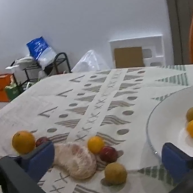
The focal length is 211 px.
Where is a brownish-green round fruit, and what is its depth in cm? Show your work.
Location: (115, 173)
Edge pixels: (104, 173), (127, 173)
Size in the image = 127 - 104 = 23 px
True size ≈ 2.5 cm
Depth = focal length · true size / size in the image = 211 · 2.5 / 23 = 22.9 cm
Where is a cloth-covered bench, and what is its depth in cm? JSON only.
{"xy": [89, 88], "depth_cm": 49.1}
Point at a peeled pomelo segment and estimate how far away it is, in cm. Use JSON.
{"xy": [77, 160], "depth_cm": 26.2}
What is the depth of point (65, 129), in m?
0.348
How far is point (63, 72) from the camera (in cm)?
205.5
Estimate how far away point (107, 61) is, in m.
1.893
